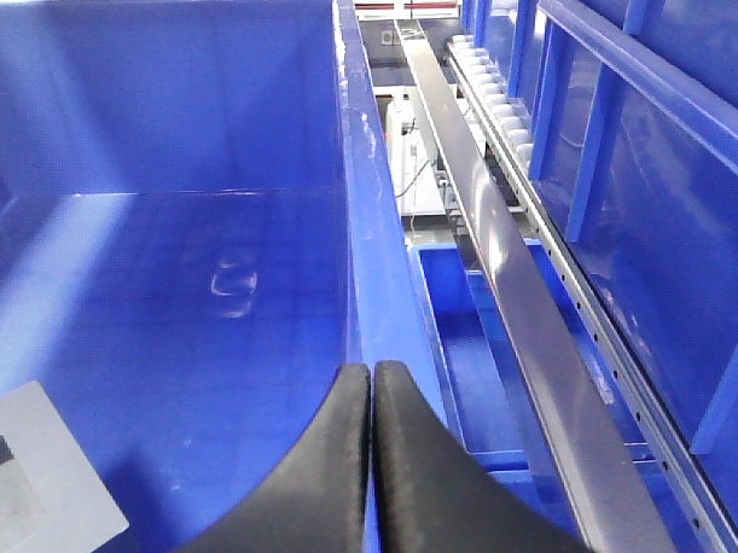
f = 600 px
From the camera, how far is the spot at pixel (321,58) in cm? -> 47.3 cm
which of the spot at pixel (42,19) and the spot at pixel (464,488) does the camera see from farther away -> the spot at pixel (42,19)
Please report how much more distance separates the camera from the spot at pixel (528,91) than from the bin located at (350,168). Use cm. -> 39.6 cm
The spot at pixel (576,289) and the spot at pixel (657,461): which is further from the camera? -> the spot at pixel (576,289)
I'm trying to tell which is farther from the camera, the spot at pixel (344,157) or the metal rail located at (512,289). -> the metal rail located at (512,289)
